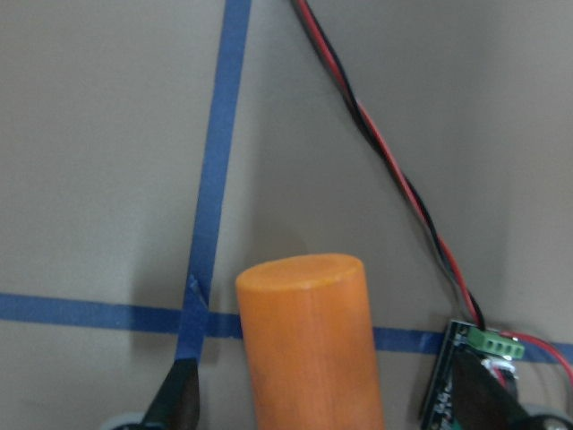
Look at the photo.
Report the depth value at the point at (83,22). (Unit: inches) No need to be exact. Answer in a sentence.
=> The camera is 6 in from the point at (83,22).
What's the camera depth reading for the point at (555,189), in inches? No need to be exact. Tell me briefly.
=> 8 in or so.
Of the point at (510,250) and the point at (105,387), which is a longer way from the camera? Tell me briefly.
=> Probably the point at (510,250).
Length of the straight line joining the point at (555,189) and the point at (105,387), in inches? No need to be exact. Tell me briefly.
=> approx 9 in
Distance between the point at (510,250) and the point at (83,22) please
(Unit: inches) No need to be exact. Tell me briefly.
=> About 8 in apart.
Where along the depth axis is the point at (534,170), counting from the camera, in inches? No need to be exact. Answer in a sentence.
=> That's 8 in.
